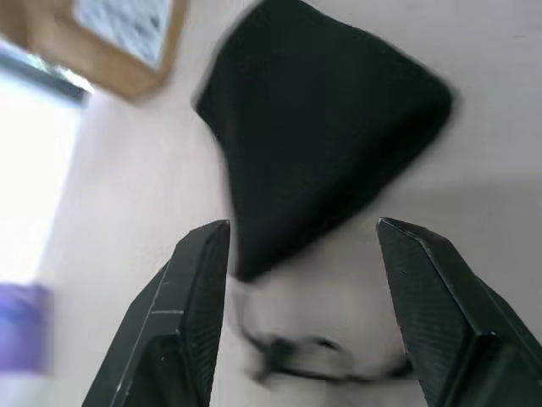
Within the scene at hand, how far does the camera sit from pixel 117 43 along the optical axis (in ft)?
0.973

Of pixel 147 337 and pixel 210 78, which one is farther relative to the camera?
pixel 210 78

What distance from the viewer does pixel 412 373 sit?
0.085m

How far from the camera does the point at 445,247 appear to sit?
0.074m

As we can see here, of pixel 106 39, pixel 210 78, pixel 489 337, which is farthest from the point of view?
pixel 106 39

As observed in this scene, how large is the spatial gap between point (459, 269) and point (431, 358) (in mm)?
20

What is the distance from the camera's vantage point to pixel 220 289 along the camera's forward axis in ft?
0.272

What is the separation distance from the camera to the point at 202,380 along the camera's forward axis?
0.066 m

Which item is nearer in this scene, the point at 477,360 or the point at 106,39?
the point at 477,360

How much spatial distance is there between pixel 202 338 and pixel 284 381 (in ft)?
0.183

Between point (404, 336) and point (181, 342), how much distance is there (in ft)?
0.187

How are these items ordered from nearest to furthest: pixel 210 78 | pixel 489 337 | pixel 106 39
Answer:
pixel 489 337 → pixel 210 78 → pixel 106 39

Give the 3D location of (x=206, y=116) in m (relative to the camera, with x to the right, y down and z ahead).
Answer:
(-0.040, -0.055, 0.208)

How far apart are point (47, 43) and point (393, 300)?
368 mm

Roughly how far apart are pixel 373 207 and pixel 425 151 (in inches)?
0.95

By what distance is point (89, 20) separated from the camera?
0.931 feet

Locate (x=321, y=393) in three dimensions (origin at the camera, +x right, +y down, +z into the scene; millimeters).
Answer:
(15, 56, 99)

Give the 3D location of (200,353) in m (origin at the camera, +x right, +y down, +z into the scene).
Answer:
(-0.014, 0.029, 0.066)

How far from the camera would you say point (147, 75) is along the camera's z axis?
32.3cm

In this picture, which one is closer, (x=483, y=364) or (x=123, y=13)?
(x=483, y=364)

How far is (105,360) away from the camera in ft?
0.185

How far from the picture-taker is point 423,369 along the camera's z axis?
0.074 meters

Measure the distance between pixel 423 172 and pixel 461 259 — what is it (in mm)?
42
